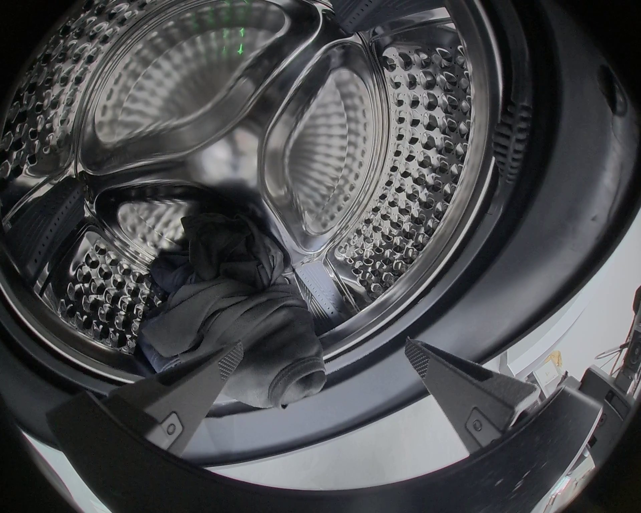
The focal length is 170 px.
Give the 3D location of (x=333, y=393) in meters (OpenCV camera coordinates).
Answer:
(0.013, 0.137, 0.143)

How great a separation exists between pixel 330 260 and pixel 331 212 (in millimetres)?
108

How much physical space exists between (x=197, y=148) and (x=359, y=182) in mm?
252

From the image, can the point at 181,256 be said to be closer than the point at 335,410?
No

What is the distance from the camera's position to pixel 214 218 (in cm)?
22.9

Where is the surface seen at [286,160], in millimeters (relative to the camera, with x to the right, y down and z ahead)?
(-46, -130, 218)

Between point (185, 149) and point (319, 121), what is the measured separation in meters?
0.18

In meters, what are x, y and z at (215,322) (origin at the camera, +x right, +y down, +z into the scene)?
(-0.097, 0.062, 0.140)

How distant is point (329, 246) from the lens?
1.235ft

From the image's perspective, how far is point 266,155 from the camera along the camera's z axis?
7.93 inches

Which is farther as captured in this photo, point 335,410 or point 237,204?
point 237,204

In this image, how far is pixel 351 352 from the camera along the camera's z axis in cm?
16.2

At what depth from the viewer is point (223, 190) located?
0.21 meters

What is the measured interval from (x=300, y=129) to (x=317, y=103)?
0.04 metres

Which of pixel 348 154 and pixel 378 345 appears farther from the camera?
pixel 348 154

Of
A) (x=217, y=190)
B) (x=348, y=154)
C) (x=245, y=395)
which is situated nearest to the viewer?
(x=245, y=395)

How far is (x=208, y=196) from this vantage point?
8.44 inches

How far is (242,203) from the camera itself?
0.24 m

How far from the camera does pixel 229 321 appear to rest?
14.1 cm

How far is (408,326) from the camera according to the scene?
137 mm

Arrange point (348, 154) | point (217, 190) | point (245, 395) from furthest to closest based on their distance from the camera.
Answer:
1. point (348, 154)
2. point (217, 190)
3. point (245, 395)

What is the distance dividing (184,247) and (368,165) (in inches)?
14.33

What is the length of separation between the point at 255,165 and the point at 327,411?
0.969ft
